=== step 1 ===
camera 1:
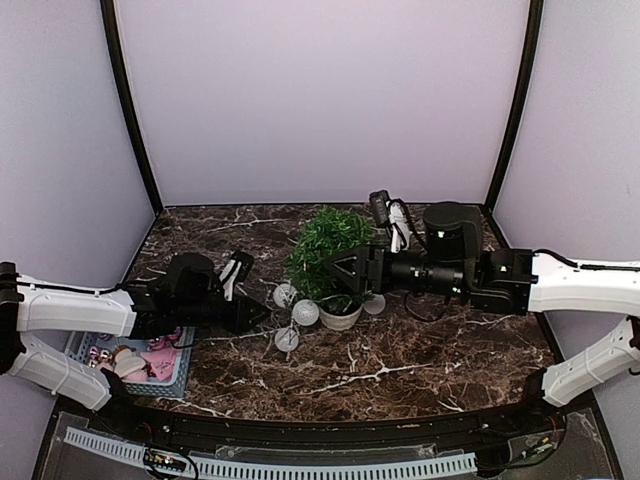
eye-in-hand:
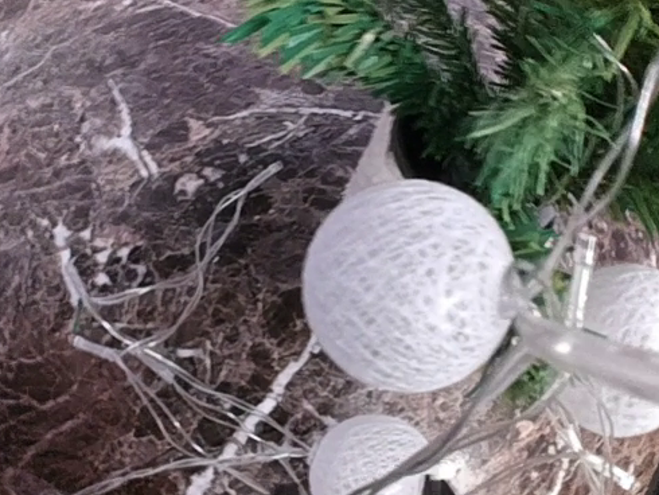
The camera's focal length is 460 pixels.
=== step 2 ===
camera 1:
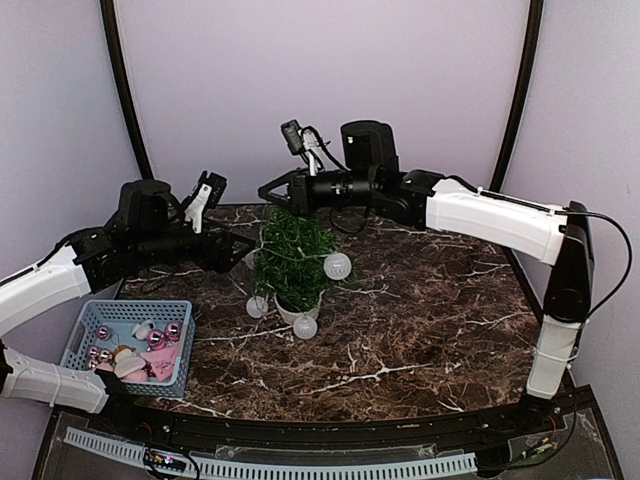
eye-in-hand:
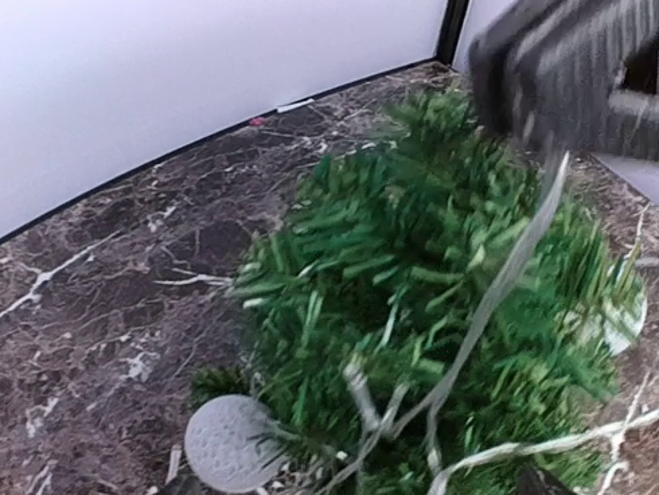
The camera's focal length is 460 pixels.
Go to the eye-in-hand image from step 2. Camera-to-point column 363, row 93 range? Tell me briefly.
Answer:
It's roughly 27.8 inches from the lens.
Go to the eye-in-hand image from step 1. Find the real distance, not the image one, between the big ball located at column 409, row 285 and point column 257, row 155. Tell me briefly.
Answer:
Approximately 6.8 inches.
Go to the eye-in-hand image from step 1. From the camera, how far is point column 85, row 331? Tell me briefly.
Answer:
Point column 85, row 331 sits about 6.7 inches away.
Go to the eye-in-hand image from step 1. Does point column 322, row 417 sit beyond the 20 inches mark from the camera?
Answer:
no
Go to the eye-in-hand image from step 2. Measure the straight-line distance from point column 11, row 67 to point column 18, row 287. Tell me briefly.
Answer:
Just about 9.1 inches.
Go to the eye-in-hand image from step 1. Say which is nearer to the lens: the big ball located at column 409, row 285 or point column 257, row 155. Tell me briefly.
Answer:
The big ball located at column 409, row 285, it seems.
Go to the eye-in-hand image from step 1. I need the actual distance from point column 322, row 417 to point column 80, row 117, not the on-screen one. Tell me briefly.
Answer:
Best guess: 7.5 inches.
